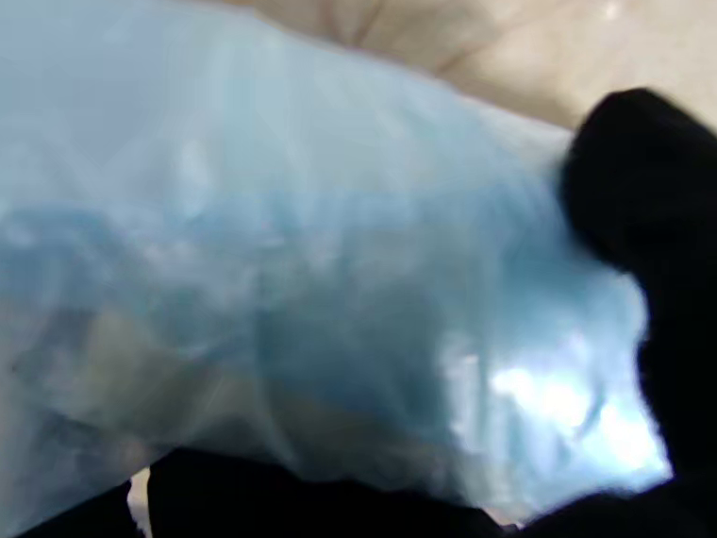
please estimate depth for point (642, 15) 11.5 cm
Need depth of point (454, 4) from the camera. 10.6 cm
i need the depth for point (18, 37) 7.4 cm
